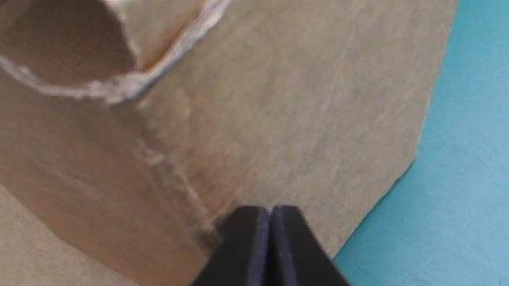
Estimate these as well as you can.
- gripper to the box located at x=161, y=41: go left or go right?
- left
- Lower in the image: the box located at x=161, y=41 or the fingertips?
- the fingertips
